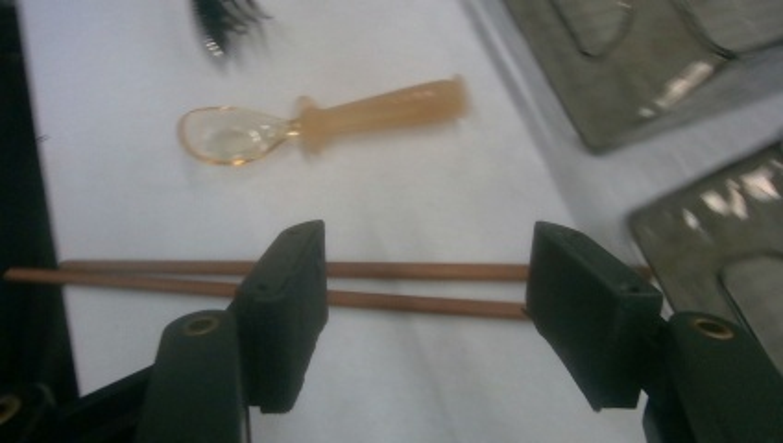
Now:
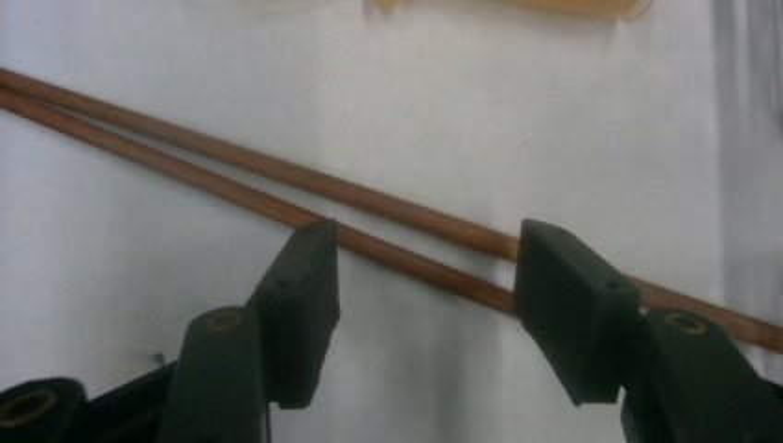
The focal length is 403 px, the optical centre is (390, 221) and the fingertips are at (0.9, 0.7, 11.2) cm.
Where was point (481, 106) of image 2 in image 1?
[393, 191]
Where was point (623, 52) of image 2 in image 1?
[468, 134]
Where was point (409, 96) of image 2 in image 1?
[347, 199]
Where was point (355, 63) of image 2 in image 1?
[307, 190]
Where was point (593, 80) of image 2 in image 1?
[457, 155]
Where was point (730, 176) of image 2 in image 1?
[562, 184]
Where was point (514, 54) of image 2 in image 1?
[403, 155]
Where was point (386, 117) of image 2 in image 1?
[336, 215]
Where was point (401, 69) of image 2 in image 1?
[337, 184]
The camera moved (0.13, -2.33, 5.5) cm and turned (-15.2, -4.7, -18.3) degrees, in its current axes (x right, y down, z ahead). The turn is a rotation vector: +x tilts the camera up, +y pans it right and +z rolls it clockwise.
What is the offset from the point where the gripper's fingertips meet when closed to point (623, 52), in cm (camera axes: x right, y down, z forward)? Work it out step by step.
Match in image 1: (468, 134)
Lens distortion: small
Corrected for the turn = (468, 134) rotated by (15.2, 4.7, 18.3) degrees = (556, 50)
Shift in x = 556 - 623 = -67 px
Pixels from centre = 556 - 390 = 166 px
Depth = (focal length × move right - pixels from centre × move ahead) / shift = (403 × 0.13 - 166 × 5.5) / (-67) = (52.39 - 913) / (-67) = -860.61 / (-67) = 12.8 cm
Right of the camera = (x - centre x) × depth / focal length = (623 - 390) × 12.8 / 403 = 7.4 cm
Down from the camera = (y - centre y) × depth / focal length = (52 - 221) × 12.8 / 403 = -5.4 cm
From the fingertips = (right, down, depth) - fingertips = (7.4, -5.4, 12.8) - (0.9, 0.7, 11.2) = (6.5, -6.1, 1.6) cm
Is that point where the fingertips would close? no
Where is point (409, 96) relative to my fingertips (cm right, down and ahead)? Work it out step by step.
Match in image 1: (347, 199)
Lens distortion: small
Corrected for the turn = (347, 199) rotated by (15.2, 4.7, 18.3) degrees = (406, 82)
Shift in y = 82 - 96 = -14 px
Pixels from centre = 82 - 221 = -139 px
Depth = (focal length × move down - pixels from centre × move ahead) / shift = (403 × (-2.33) - (-139) × 5.5) / (-14) = (-938.99 - (-764.5)) / (-14) = -174.49 / (-14) = 12.5 cm
Right of the camera = (x - centre x) × depth / focal length = (409 - 390) × 12.5 / 403 = 0.6 cm
Down from the camera = (y - centre y) × depth / focal length = (96 - 221) × 12.5 / 403 = -3.9 cm
From the fingertips = (right, down, depth) - fingertips = (0.6, -3.9, 12.5) - (0.9, 0.7, 11.2) = (-0.3, -4.6, 1.3) cm
Is that point where the fingertips would close? no
